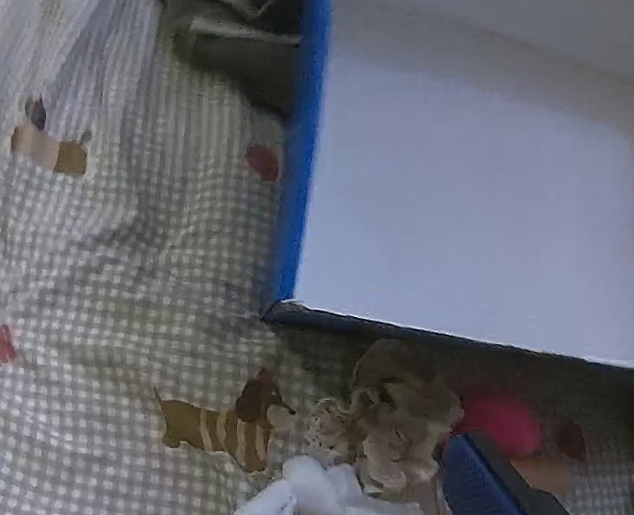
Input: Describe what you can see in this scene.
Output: A box with a white inside and blue edge sits on a green and white checked cloth printed with cartoon dogs. Below the box are a crumpled brownish fabric item, something bright pink, and some white material. A dark blue object pokes in near the bottom edge.
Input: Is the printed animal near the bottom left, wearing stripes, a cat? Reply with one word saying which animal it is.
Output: Dog
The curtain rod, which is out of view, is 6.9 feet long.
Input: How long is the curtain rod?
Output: 6.9 feet
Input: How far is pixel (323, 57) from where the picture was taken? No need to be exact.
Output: The z-distance from the camera to pixel (323, 57) is 195 mm.
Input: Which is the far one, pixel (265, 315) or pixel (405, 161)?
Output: Between pixel (265, 315) and pixel (405, 161), the greater distance from the camera belongs to pixel (405, 161).
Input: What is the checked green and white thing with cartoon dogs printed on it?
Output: It is a piece of patterned fabric, such as a bedsheet or cover.
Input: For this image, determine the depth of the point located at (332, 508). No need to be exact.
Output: The camera sees the point located at (332, 508) at a depth of 217 mm.
